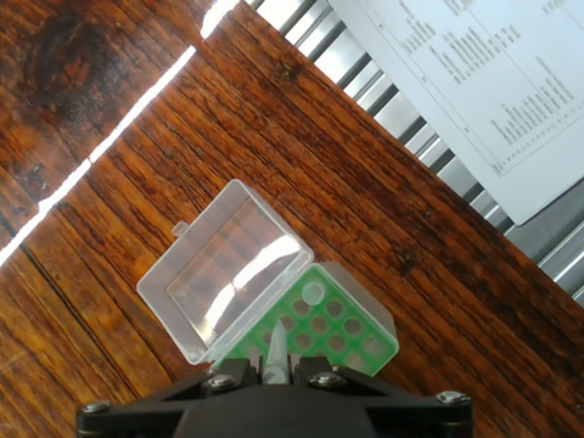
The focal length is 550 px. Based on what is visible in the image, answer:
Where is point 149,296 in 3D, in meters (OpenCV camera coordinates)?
(-0.120, 0.065, 0.461)

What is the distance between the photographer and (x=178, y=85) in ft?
1.839

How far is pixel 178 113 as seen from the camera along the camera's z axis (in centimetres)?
56.0

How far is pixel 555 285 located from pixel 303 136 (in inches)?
10.42

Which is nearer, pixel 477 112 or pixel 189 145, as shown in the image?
pixel 477 112

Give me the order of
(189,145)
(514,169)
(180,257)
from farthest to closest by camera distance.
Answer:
(189,145), (514,169), (180,257)

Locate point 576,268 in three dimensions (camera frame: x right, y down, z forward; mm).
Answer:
(249, 43, 489)

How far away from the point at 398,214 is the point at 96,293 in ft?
1.053

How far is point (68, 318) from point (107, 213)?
11.9 centimetres

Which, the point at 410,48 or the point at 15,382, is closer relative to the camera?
the point at 410,48

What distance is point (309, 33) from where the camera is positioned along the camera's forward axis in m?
0.535

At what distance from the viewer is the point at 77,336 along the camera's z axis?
57.9 centimetres

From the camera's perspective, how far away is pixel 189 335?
453 millimetres

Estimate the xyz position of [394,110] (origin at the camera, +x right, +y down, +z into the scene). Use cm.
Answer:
(9.7, -10.3, 51.9)

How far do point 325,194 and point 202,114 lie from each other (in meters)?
0.150

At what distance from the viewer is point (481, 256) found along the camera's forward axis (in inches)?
19.79

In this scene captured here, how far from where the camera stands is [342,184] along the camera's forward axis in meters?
0.527

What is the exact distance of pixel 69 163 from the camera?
58.4cm

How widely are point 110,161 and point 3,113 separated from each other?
139 millimetres

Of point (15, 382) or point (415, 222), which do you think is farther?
point (15, 382)

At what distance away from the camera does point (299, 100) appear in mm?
536

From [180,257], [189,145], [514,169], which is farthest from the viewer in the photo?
[189,145]

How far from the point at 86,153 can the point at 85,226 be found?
77 millimetres
